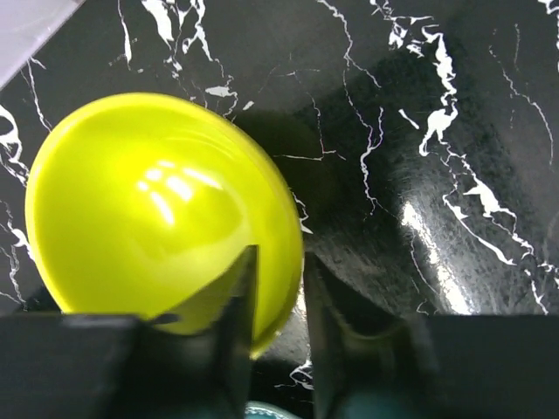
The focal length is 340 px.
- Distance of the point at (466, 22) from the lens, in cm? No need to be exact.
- 13 cm.
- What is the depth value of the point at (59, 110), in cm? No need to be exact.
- 19 cm.
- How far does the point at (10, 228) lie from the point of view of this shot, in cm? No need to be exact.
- 22 cm.
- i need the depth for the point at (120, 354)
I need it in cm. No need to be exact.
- 3 cm.
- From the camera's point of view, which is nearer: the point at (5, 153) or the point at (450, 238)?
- The point at (450, 238).
